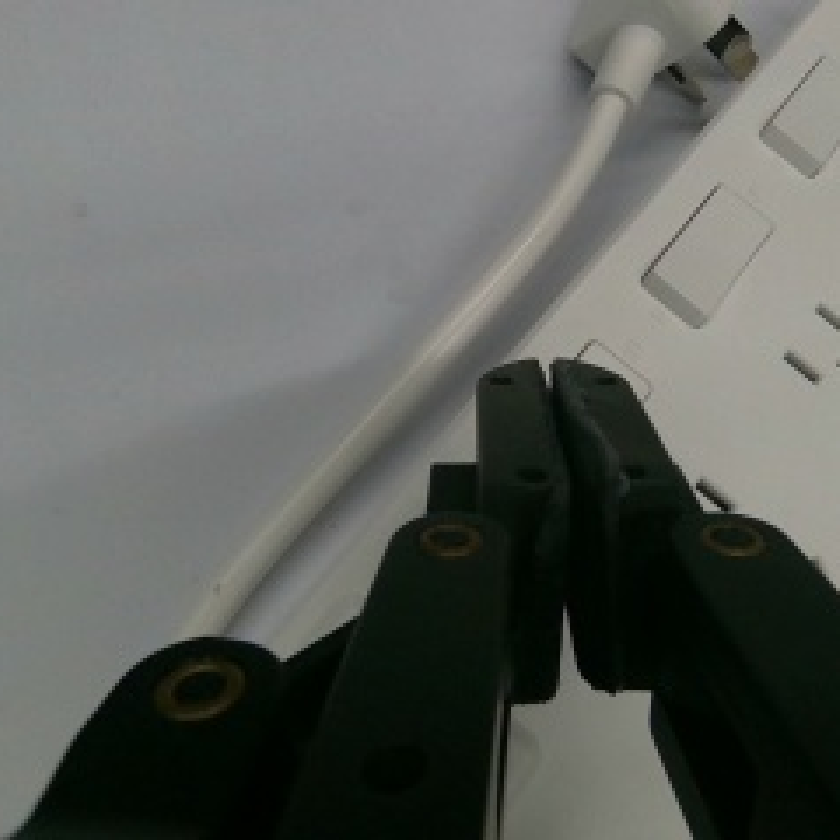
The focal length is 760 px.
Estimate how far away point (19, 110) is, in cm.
15.0
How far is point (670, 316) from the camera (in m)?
0.137
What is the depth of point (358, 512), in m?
0.141
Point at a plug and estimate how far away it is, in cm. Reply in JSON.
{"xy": [673, 43], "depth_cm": 15.7}
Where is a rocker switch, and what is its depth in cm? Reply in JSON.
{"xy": [708, 257], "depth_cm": 14.1}
